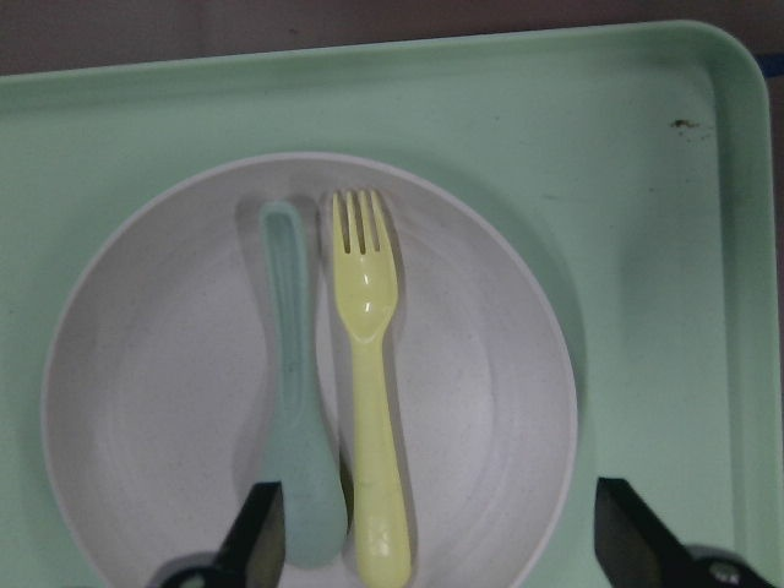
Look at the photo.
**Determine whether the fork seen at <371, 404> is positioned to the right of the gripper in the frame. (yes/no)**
no

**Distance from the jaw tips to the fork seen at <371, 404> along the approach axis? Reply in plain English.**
The along-axis distance from the fingertips to the fork seen at <371, 404> works out to 2.6 in.

